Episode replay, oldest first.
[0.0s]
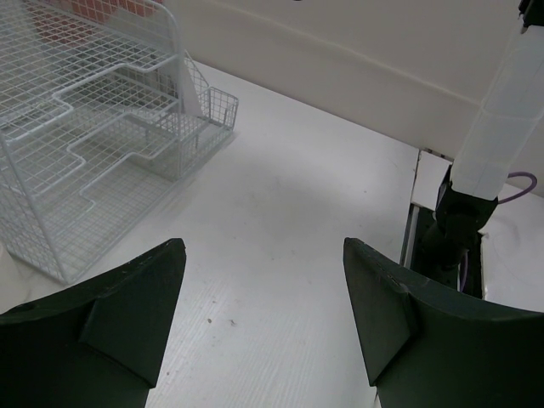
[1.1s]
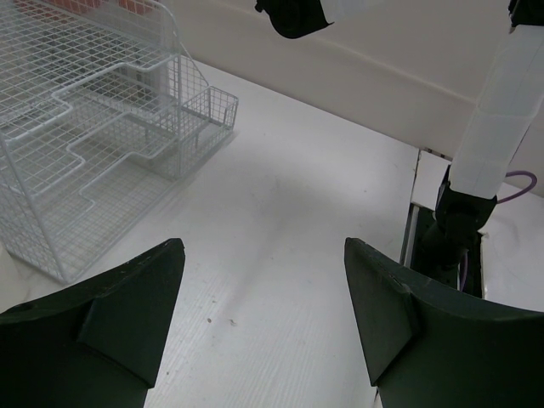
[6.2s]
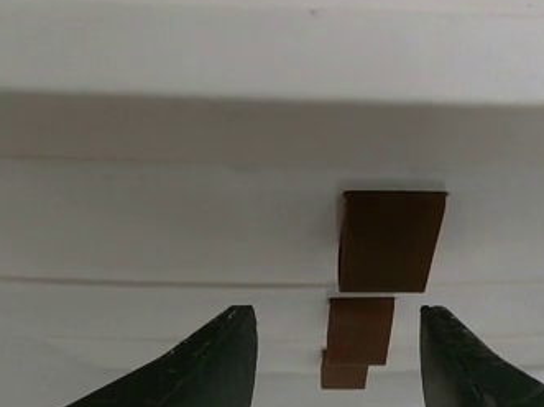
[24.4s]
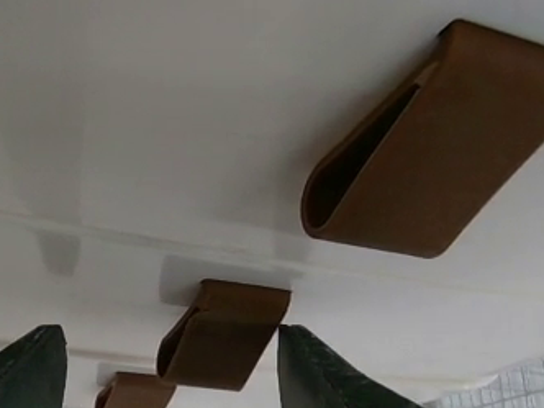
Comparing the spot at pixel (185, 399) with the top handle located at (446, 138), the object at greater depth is the spot at pixel (185, 399).
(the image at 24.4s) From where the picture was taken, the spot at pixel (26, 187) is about 9cm away.
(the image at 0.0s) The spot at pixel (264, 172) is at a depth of 59cm.
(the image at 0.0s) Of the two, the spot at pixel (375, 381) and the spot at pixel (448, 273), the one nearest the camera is the spot at pixel (375, 381).
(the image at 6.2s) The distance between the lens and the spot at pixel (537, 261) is 16cm.
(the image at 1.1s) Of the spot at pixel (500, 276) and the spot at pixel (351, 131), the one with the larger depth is the spot at pixel (351, 131).
